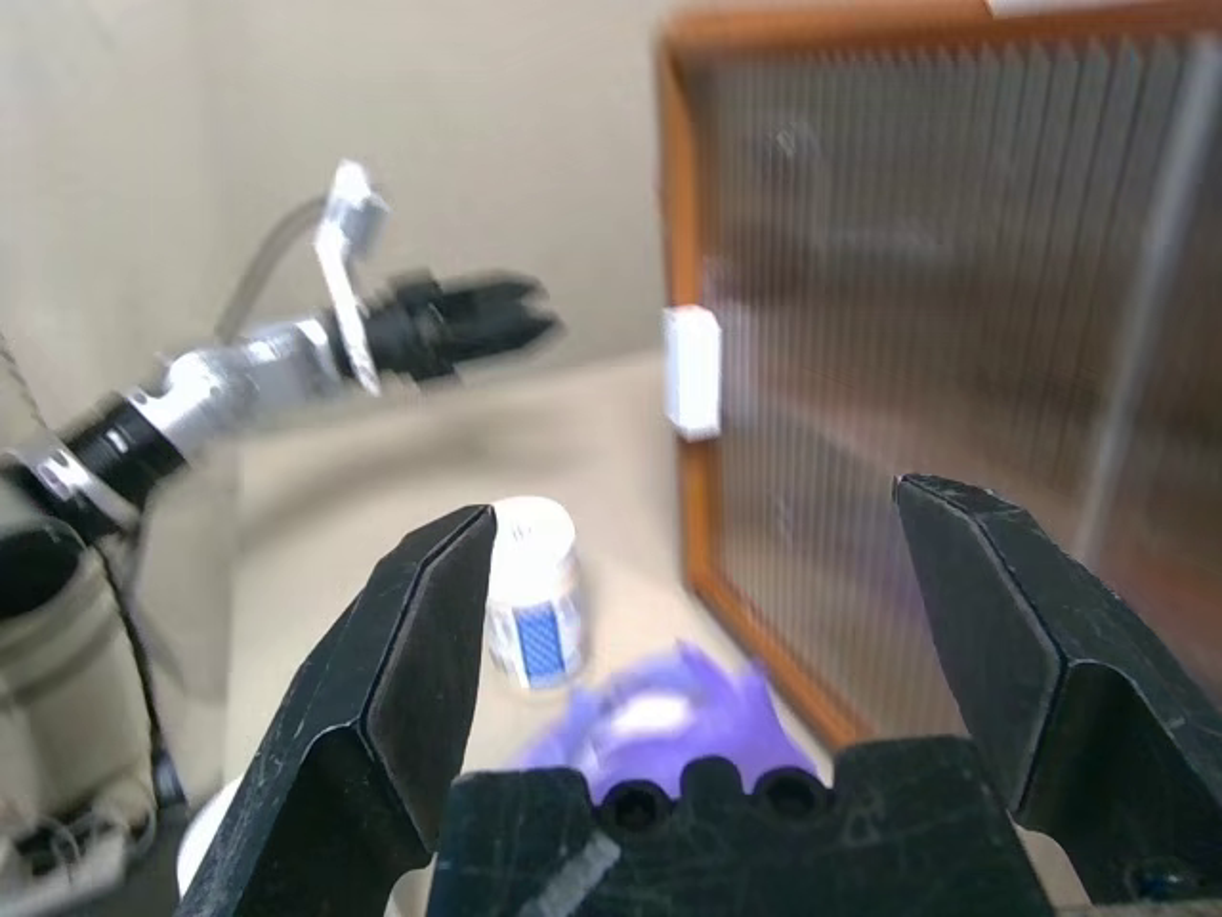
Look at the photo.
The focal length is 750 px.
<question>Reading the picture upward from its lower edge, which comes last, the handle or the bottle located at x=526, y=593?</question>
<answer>The handle</answer>
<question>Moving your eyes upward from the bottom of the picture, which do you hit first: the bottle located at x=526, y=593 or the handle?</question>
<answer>The bottle</answer>
